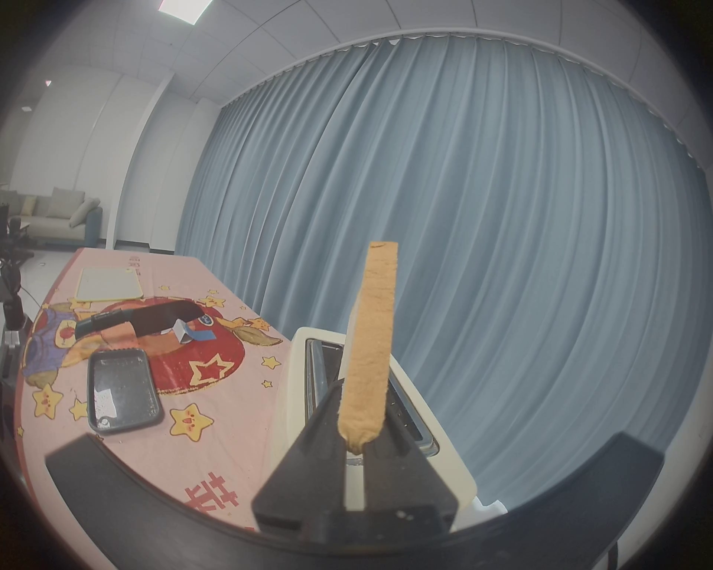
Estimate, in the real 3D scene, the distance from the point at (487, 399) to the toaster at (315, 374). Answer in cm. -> Roughly 93 cm in a straight line.
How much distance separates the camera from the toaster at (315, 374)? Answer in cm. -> Estimated at 16 cm.
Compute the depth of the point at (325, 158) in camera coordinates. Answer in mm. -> It's about 1069 mm away.
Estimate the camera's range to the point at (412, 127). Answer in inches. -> About 33 in from the camera.
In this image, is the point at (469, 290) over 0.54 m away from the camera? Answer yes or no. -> yes
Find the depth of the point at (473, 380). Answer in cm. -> Depth: 72 cm.
